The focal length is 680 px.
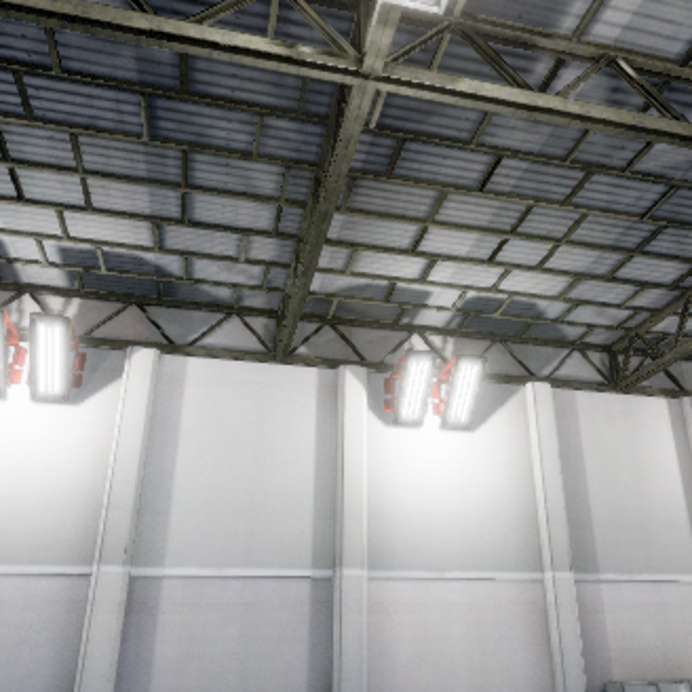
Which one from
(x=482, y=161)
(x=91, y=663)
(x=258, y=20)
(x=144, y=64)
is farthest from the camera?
(x=91, y=663)

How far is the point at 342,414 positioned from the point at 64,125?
684cm

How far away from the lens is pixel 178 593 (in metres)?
11.5

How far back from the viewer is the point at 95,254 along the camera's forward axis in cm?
1208

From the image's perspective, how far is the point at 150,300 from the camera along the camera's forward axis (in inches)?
530

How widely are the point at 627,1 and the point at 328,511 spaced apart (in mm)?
9284

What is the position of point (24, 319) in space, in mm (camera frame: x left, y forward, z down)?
(5880, 12869, -480)

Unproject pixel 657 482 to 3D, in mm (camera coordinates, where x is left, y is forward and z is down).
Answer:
(-6732, 14109, 2935)

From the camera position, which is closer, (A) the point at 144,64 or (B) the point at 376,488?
(A) the point at 144,64

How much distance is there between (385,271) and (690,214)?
206 inches

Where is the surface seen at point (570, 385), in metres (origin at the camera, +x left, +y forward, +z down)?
(-5.01, 14.63, 0.87)

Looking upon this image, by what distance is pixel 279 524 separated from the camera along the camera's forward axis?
40.2 ft

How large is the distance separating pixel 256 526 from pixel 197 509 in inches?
42.3

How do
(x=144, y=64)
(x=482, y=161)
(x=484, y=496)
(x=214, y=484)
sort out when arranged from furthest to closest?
(x=484, y=496) → (x=214, y=484) → (x=482, y=161) → (x=144, y=64)

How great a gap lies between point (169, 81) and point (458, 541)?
9.27m

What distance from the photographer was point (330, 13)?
24.3ft

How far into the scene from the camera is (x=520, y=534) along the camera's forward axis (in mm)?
13038

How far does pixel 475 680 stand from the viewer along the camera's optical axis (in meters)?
11.8

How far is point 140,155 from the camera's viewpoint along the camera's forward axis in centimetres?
964

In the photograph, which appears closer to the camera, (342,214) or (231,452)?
(342,214)

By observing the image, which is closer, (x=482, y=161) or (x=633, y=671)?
(x=482, y=161)

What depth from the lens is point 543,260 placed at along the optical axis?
11822mm

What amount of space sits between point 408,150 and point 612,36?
2964 millimetres
